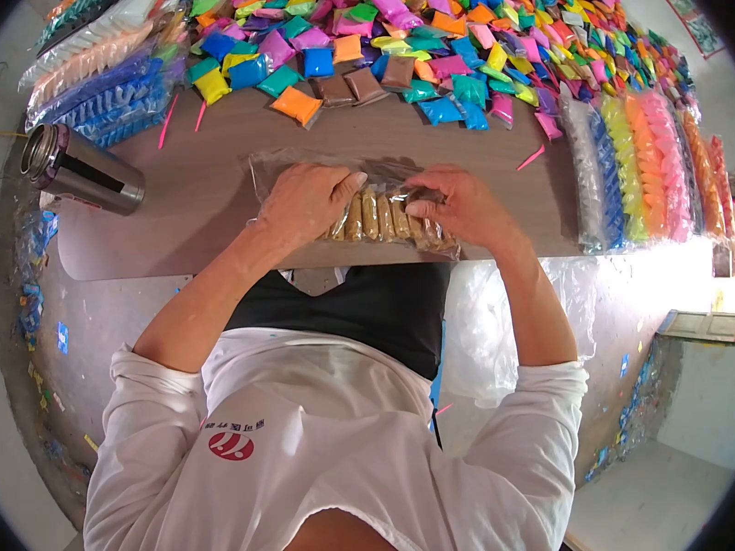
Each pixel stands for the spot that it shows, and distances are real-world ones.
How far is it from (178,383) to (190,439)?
6.1cm

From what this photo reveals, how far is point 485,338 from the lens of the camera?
26.31 inches

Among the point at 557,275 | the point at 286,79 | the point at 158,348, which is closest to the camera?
the point at 158,348

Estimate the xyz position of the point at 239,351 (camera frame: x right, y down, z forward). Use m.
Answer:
(-0.196, 0.118, 0.391)

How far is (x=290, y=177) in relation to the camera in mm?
279

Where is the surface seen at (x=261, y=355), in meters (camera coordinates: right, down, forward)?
(-0.149, 0.114, 0.368)

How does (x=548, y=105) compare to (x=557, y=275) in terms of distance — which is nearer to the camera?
(x=548, y=105)

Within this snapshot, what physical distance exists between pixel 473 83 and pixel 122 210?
593 millimetres

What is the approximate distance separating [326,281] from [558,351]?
2.641ft

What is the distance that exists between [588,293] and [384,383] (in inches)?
31.23

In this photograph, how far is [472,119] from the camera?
0.382 meters

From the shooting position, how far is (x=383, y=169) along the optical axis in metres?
0.367

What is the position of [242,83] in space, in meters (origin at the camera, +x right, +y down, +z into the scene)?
(-0.193, -0.303, 0.335)

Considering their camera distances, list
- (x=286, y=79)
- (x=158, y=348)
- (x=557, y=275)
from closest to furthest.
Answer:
(x=158, y=348) < (x=286, y=79) < (x=557, y=275)

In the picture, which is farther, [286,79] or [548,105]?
[548,105]

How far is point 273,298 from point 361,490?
358mm

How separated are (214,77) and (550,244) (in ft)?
2.089

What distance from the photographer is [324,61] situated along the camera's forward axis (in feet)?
1.157

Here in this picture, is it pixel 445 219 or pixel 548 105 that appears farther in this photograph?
pixel 548 105

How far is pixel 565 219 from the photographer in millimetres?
431

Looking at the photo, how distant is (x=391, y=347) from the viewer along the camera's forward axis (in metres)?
0.416

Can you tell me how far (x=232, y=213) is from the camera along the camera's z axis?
1.115 ft

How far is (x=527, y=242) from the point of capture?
0.279 metres
